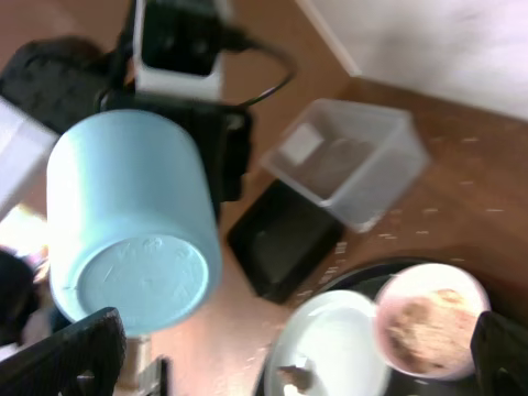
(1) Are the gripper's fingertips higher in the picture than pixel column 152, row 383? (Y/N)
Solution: Y
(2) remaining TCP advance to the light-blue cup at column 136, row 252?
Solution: 1.8 inches
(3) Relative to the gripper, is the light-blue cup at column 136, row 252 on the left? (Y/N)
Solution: Y
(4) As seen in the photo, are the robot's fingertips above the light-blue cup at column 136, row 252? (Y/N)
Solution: N
